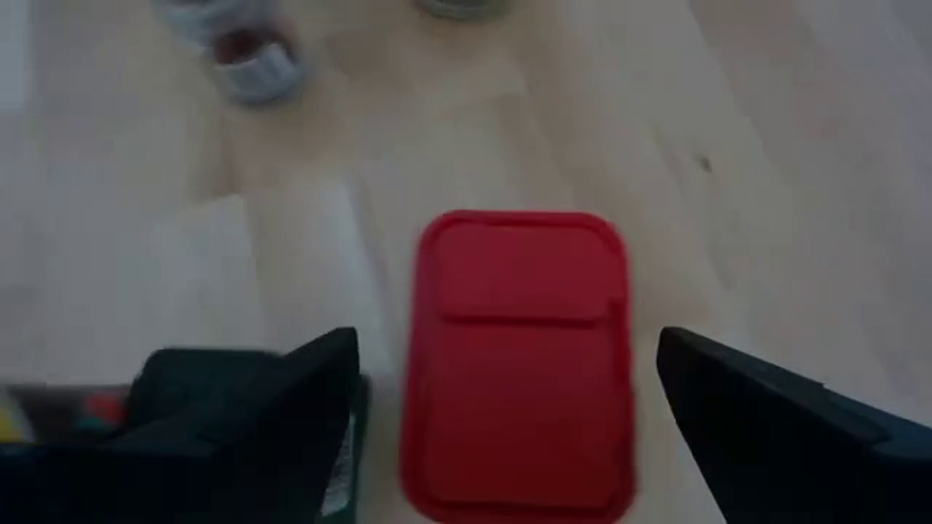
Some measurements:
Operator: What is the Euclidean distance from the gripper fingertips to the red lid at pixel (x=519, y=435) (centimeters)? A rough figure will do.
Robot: around 2 cm
